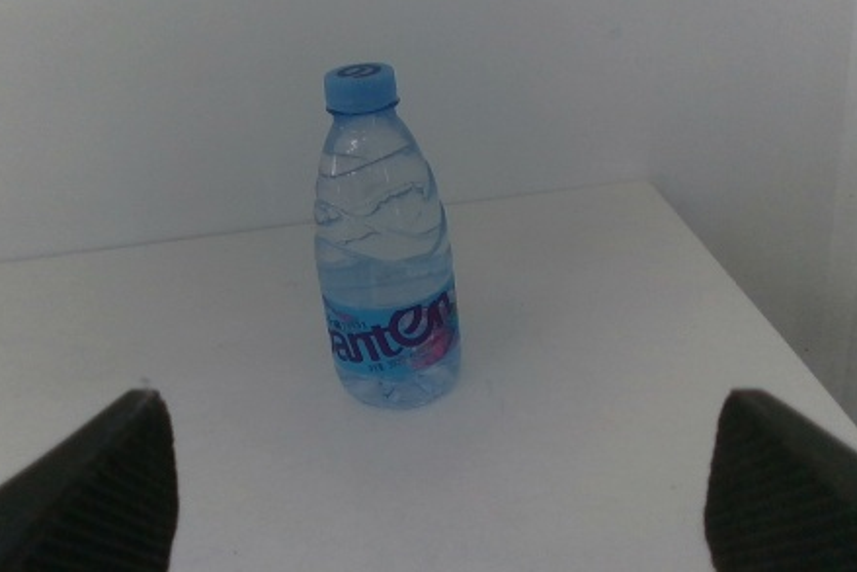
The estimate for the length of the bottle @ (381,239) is 16.6 centimeters.
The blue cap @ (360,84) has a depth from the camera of 37.5 centimeters.
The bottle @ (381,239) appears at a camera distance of 39.5 centimeters.
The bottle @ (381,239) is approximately 6.0 centimeters in width.
